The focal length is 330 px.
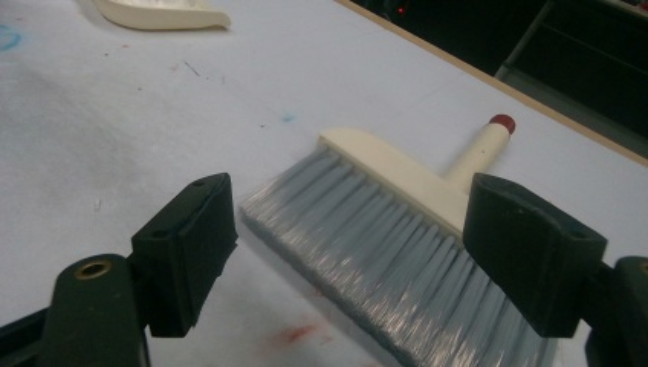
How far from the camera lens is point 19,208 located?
142mm

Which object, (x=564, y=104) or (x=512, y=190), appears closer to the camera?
(x=512, y=190)

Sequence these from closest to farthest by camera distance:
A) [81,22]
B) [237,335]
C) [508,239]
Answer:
[508,239] → [237,335] → [81,22]

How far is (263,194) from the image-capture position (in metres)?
0.17

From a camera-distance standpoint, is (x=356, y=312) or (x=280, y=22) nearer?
(x=356, y=312)

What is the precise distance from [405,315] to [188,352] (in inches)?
3.48

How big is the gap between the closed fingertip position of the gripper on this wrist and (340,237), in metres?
0.06

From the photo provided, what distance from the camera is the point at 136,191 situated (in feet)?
0.54

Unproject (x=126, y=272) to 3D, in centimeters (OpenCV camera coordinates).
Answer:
(-3.7, 1.7, 6.2)

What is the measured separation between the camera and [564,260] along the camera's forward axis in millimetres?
66

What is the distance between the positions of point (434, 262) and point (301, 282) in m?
0.07

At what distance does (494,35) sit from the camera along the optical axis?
147.7 centimetres

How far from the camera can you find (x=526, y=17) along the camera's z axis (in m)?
1.36

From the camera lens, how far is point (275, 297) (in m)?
0.14

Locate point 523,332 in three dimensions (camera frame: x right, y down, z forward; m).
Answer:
(0.091, 0.068, 0.151)

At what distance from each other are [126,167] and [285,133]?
9.7cm

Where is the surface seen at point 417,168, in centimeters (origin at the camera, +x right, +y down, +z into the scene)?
(5.8, -0.9, 20.2)

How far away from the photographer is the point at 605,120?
132.6 cm

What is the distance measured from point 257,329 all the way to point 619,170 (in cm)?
37.3

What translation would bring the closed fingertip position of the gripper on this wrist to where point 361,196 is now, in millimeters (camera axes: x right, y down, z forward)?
(13, 1, 74)

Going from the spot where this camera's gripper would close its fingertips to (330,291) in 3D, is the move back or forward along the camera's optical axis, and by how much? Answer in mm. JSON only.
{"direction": "forward", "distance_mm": 35}

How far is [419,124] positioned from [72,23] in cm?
28.6

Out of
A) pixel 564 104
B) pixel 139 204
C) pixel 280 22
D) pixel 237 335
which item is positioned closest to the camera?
pixel 237 335

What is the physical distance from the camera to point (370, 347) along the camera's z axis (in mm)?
140

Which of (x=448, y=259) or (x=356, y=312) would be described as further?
(x=448, y=259)

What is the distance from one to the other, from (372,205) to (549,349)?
10.4 cm

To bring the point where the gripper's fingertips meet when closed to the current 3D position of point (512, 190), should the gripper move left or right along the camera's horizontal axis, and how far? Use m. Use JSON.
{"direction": "right", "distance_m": 0.040}
